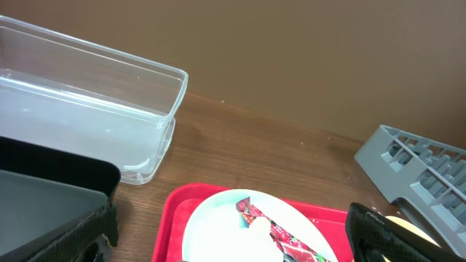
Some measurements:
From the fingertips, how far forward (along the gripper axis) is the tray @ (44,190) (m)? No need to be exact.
0.13 m

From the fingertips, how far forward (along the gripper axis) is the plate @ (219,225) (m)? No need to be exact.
0.13 m

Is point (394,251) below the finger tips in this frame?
yes

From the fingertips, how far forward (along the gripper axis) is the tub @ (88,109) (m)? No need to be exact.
0.17 m

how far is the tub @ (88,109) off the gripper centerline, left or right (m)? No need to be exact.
0.16 m to the left

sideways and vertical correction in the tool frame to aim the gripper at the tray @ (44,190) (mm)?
206 mm to the left, then 97 mm down

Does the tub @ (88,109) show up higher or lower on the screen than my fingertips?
higher

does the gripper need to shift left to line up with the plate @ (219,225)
yes

